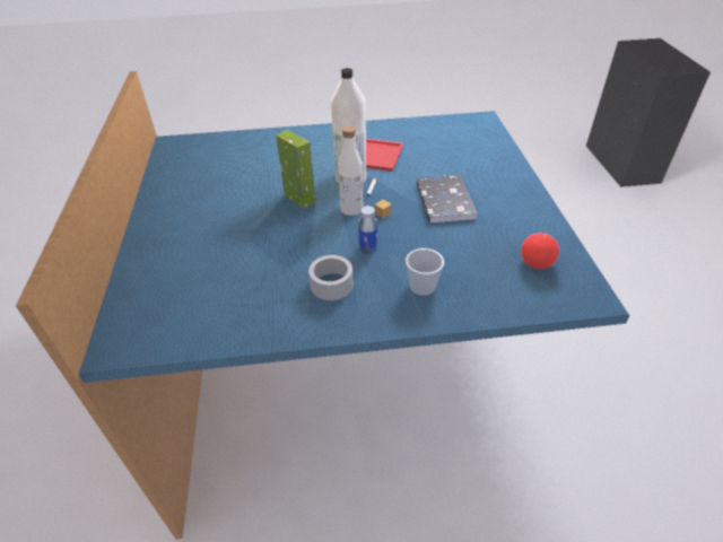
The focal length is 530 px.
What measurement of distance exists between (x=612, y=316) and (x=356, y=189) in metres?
0.66

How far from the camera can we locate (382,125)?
1724 mm

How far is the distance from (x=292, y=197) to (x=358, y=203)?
19.1 centimetres

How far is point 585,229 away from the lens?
2.59 meters

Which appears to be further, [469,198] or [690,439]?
[690,439]

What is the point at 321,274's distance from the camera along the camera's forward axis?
1207 mm

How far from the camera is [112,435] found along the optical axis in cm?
116.0

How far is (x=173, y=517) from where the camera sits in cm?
150.7

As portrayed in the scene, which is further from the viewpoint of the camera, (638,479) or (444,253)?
(638,479)

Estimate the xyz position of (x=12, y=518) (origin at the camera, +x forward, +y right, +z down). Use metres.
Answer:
(1.625, -1.074, 0.764)

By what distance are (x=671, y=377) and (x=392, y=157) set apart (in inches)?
52.90

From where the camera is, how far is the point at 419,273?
1.10m

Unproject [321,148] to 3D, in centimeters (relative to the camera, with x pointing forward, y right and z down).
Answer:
(162.7, -12.4, -37.8)

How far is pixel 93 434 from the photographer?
1831 millimetres

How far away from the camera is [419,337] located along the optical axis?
3.529ft

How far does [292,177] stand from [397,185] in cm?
29.9

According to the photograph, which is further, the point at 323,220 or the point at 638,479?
the point at 638,479
